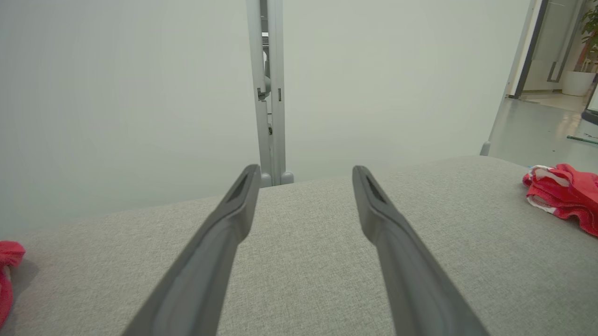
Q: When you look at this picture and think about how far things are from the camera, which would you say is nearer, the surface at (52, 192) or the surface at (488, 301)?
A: The surface at (488, 301).
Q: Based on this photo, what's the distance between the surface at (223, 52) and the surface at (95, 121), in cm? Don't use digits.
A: Thirty-four centimetres.
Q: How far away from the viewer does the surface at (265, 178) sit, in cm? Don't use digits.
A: Seventy-one centimetres.
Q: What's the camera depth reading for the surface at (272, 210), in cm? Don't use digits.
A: Thirty-four centimetres.
